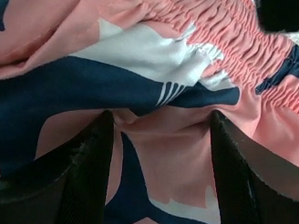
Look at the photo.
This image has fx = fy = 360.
Need depth of the surface at x=24, y=123 from the camera. I need it in cm. Roughly is fine.

14

What is the true 3D distance from the pink fabric at x=170, y=177 to the surface at x=244, y=83, in cm? Roughly is fine.

5

what depth is the surface at x=165, y=115 at
I need it in cm. Roughly is fine.

15

How far does the camera sit from the surface at x=155, y=189, in cm? Roughly is fine.

16

camera distance: the surface at x=28, y=187 less than the pink fabric at x=170, y=177? True or false?

true

